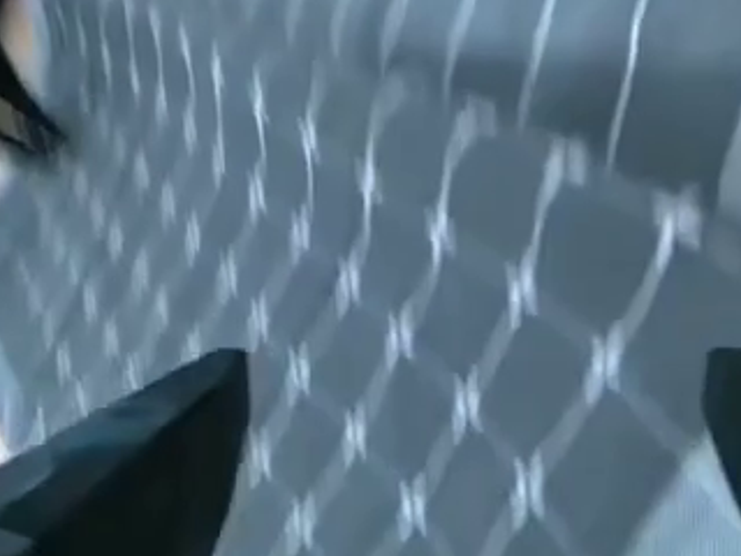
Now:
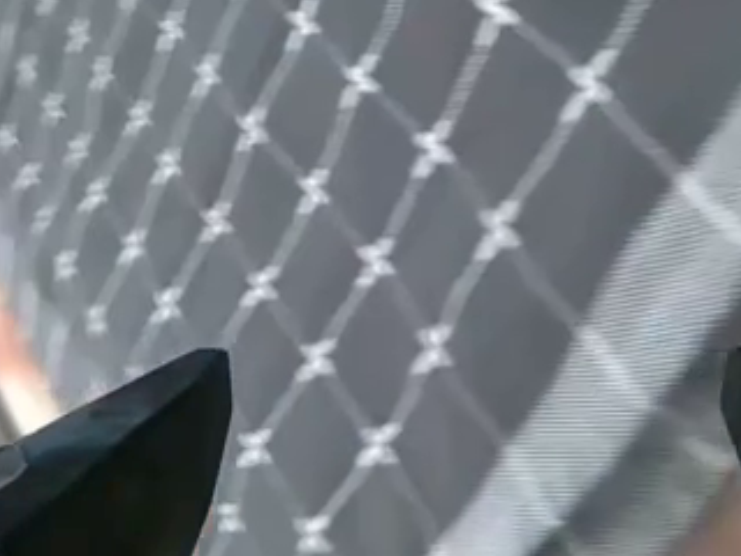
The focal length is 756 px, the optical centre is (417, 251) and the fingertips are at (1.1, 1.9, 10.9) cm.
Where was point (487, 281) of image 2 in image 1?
[518, 542]
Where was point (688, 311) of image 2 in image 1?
out of view
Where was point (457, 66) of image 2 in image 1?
[485, 339]
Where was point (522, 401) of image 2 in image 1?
out of view
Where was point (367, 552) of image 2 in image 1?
out of view
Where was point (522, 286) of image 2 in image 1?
[553, 548]
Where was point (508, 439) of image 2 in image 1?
out of view
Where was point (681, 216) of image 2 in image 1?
[693, 498]
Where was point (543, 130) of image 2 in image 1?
[565, 401]
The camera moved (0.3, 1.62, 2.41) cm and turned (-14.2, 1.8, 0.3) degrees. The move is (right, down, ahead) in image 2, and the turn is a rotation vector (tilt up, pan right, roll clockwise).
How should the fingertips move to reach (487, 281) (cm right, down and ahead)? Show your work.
In image 1: (518, 542)
Lens distortion: small
Corrected for the turn = (518, 542) rotated by (14.2, -1.8, -0.3) degrees = (489, 341)
Disparity in y = 341 − 281 = 60 px
Pixels from centre = 341 − 251 = 90 px
Depth = (focal length × move down − pixels from centre × move ahead) ÷ disparity = (756 × 1.62 − 90 × 2.41) ÷ 60 = (1224.72 − 216.9) ÷ 60 = 1007.82 ÷ 60 = 16.8 cm
Right of the camera = (x − centre x) × depth ÷ focal length = (487 − 417) × 16.8 ÷ 756 = 1.6 cm
Down from the camera = (y − centre y) × depth ÷ focal length = (281 − 251) × 16.8 ÷ 756 = 0.7 cm
Offset = (right, down, depth) − fingertips = (1.6, 0.7, 16.8) − (1.1, 1.9, 10.9) = (0.5, -1.2, 5.9) cm
Would the fingertips close on that exact spot? no
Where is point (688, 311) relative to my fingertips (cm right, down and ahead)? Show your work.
In image 1: out of view, so can't triangulate
Depth by eye ≈ 12.3 cm
Right of the camera = (x − centre x) × depth ÷ focal length = (688 − 417) × 12.3 ÷ 756 = 4.4 cm
Down from the camera = (y − centre y) × depth ÷ focal length = (311 − 251) × 12.3 ÷ 756 = 1.0 cm
Offset = (right, down, depth) − fingertips = (4.4, 1.0, 12.3) − (1.1, 1.9, 10.9) = (3.3, -0.9, 1.4) cm
Would the fingertips close on that exact spot? no
